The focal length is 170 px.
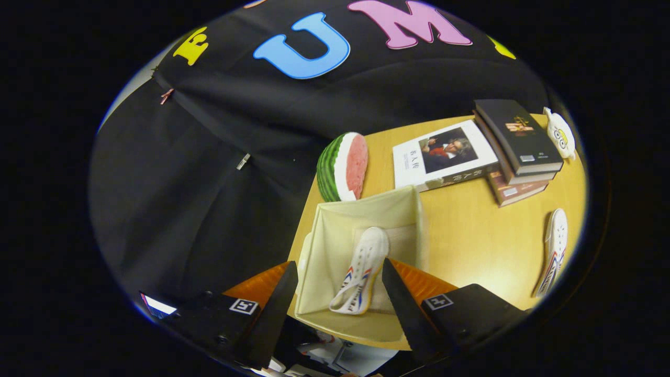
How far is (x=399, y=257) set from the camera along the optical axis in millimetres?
353

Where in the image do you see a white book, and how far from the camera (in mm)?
(445, 157), 353 mm

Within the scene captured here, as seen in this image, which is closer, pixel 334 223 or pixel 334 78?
pixel 334 223

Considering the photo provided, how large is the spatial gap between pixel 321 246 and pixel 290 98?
66.7 cm

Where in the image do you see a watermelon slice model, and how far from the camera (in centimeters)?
(343,167), 46.1 centimeters

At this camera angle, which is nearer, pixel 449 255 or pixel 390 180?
pixel 449 255

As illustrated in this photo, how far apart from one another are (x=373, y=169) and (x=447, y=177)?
27.0 centimetres

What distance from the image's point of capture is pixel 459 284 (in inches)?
9.43

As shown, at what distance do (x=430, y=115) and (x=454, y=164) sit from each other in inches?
16.01

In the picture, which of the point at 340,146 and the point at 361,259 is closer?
the point at 361,259

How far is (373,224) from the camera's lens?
0.40m

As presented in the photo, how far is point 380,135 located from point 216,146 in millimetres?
827

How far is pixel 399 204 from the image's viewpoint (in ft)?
0.94

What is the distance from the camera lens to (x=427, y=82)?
436 mm

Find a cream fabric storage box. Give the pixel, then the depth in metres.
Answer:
(335, 220), 0.376 metres

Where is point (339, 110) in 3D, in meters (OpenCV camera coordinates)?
(-0.001, -0.406, 0.640)

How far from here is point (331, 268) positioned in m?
0.34

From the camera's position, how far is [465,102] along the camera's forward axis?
1.480 ft

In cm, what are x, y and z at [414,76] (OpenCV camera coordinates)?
(27.1, -49.3, 43.1)

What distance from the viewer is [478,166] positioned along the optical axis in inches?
10.86
